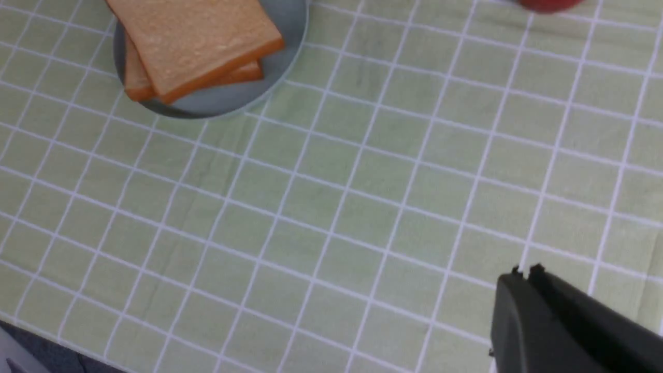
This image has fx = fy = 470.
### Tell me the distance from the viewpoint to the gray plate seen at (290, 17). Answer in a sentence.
The camera is 16.8 inches from the gray plate seen at (290, 17).

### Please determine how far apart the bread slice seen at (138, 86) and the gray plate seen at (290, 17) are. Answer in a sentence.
I get 5.8 inches.

